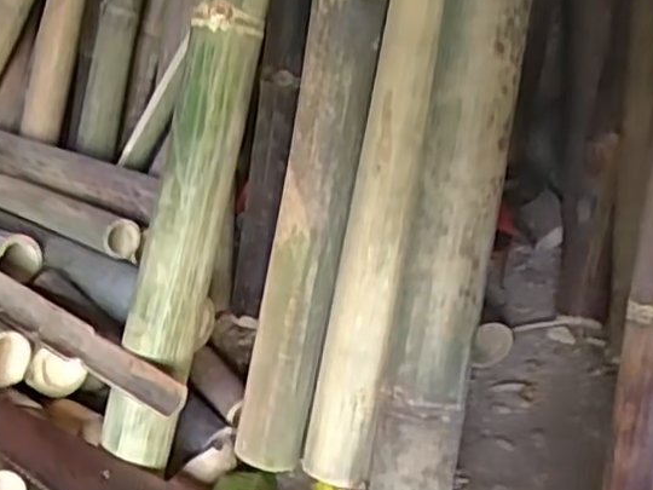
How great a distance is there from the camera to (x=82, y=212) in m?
1.06

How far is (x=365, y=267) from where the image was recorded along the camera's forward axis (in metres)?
0.80

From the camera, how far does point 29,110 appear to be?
61.37 inches

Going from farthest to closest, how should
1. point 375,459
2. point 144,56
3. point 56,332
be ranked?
point 144,56 → point 56,332 → point 375,459

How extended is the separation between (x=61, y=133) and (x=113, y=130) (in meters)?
0.10

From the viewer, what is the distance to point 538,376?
3.317 ft

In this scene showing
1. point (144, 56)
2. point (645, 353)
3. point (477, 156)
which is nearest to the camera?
point (645, 353)

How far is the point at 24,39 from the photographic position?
5.266ft

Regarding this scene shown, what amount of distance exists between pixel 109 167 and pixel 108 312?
0.860 feet

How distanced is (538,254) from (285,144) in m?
0.42

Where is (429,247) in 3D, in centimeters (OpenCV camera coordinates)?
(8.7, 0.2, 73.5)

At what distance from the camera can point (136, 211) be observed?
108.4 centimetres

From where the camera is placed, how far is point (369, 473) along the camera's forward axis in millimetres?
820

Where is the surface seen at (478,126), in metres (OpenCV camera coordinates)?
(0.123, -0.097, 0.718)

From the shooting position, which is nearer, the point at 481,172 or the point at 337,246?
the point at 481,172

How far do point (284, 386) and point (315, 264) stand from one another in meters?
0.13

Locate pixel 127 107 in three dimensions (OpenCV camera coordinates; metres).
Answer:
(-0.377, -0.262, 1.580)

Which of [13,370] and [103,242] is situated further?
[103,242]

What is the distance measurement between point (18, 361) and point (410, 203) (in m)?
0.44

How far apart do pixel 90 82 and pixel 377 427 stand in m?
1.01

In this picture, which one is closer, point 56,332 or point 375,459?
point 375,459

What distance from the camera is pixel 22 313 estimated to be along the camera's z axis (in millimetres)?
919

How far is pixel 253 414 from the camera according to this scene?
2.791ft
